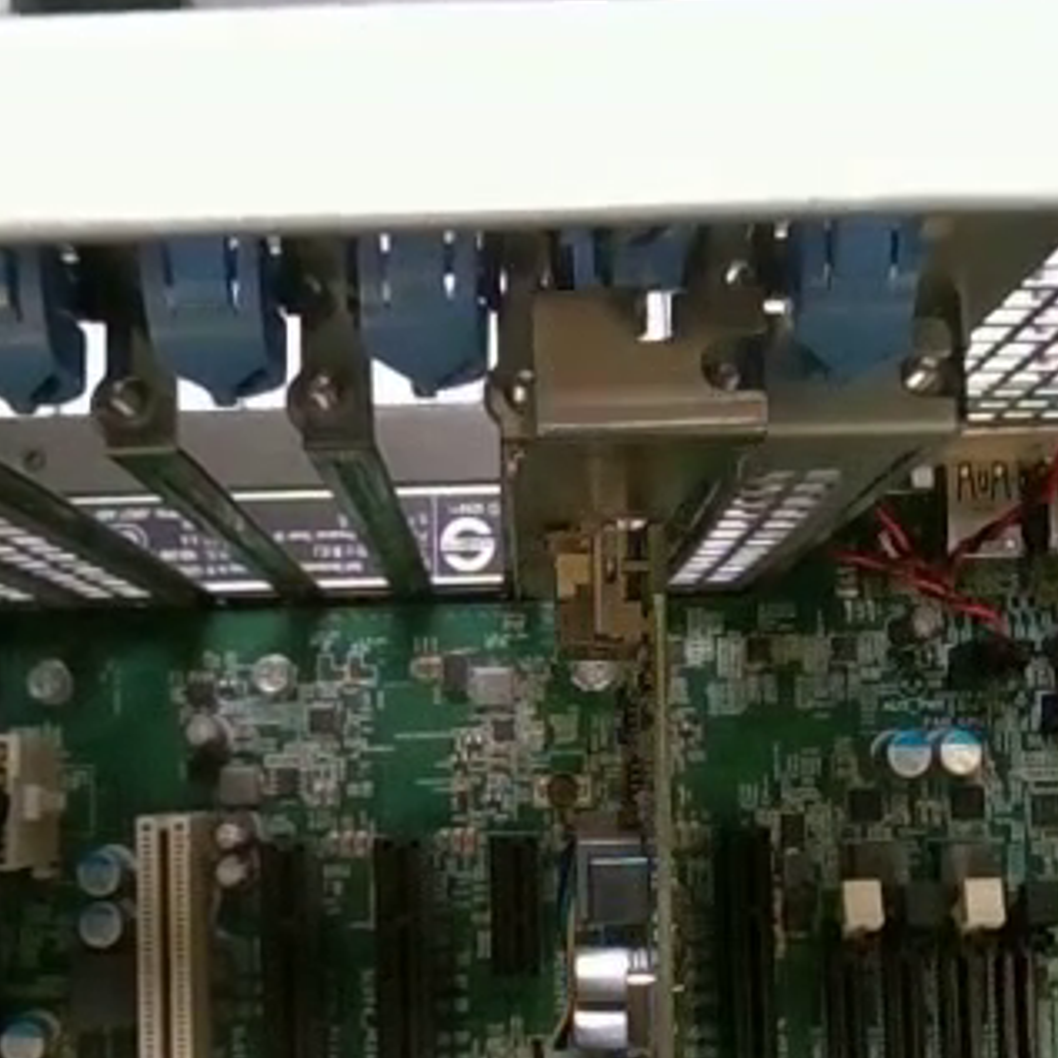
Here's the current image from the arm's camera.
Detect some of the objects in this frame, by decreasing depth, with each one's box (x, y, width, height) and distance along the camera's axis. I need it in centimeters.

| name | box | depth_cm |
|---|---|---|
| black memory slot | [487, 834, 60, 144] | 23.9 |
| blue plastic clip | [607, 227, 87, 63] | 12.4 |
| blue plastic clip | [137, 237, 150, 167] | 12.2 |
| blue plastic clip | [357, 234, 130, 163] | 12.2 |
| blue plastic clip | [788, 220, 136, 160] | 12.0 |

